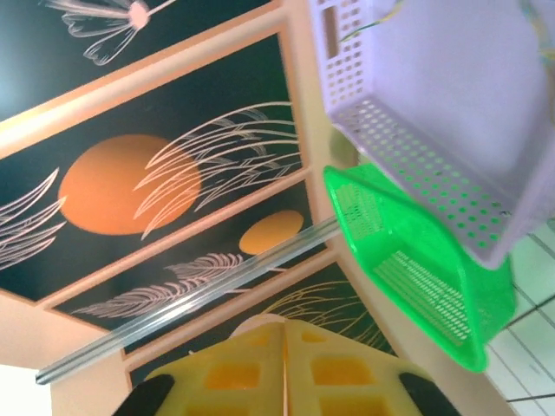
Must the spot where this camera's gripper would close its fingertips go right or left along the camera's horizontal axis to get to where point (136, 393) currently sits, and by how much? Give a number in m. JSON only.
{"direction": "left", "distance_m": 0.027}

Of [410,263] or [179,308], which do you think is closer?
[410,263]

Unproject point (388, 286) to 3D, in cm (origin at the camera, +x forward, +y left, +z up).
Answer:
(66.3, -21.7, -14.5)

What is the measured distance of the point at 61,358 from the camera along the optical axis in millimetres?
884

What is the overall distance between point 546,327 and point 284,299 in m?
0.576

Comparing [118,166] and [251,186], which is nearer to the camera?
[118,166]

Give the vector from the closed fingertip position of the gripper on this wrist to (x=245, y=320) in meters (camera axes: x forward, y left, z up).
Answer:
(0.795, 0.084, -0.248)

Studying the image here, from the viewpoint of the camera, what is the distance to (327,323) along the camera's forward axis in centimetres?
84.5

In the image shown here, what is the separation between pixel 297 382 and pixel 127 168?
54.4 centimetres

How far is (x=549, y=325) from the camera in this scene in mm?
425

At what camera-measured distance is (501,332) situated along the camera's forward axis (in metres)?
0.533

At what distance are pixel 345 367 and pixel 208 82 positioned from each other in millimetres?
489

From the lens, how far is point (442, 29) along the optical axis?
13.93 inches

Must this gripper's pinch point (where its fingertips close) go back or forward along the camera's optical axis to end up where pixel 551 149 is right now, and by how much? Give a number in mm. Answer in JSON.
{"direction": "forward", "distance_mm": 123}

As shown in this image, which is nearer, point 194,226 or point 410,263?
point 410,263

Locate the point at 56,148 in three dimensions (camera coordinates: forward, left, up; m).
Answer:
(0.464, 0.302, 0.086)

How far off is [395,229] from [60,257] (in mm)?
652

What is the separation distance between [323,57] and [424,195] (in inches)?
9.20

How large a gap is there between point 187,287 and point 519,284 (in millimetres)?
726

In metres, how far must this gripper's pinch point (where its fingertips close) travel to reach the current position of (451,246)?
0.324

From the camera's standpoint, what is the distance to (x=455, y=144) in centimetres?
42.0

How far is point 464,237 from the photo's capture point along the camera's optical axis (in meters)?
0.366

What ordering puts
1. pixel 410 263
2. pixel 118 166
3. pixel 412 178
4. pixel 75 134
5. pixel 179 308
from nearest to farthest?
pixel 412 178 → pixel 75 134 → pixel 118 166 → pixel 410 263 → pixel 179 308

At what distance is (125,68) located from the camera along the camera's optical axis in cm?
42.9

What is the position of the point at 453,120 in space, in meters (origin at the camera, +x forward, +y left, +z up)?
(0.405, -0.209, 0.108)

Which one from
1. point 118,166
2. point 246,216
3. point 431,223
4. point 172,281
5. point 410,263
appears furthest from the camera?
point 172,281

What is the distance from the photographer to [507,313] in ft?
1.503
